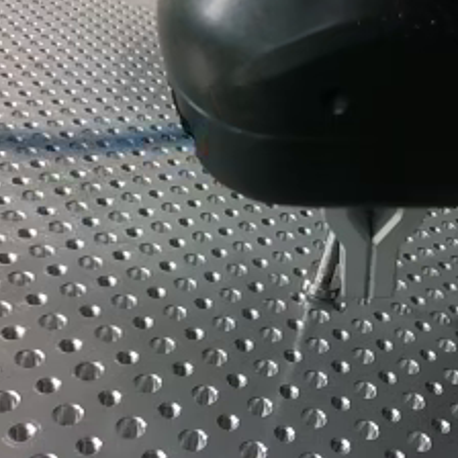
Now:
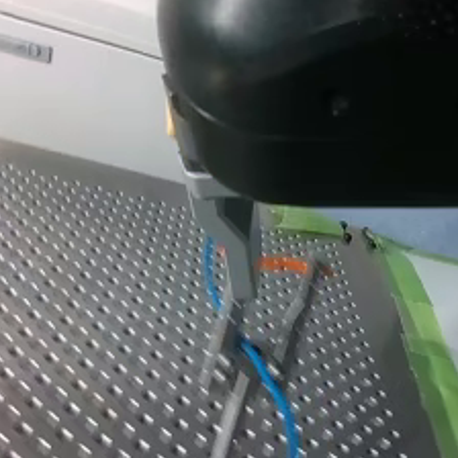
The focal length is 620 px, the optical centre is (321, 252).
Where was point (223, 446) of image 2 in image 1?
hidden
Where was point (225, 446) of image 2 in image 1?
hidden
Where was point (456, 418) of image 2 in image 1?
out of view
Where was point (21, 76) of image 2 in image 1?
out of view
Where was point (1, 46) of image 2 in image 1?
out of view
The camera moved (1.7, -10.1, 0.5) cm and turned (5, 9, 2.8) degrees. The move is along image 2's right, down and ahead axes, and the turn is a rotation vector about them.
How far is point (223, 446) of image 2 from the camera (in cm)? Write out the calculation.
Same point in image 1: hidden, so can't triangulate
Depth by eye ≈ 25.1 cm
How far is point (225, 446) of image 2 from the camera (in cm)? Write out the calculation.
Same point in image 1: hidden, so can't triangulate
Depth by eye ≈ 25.1 cm
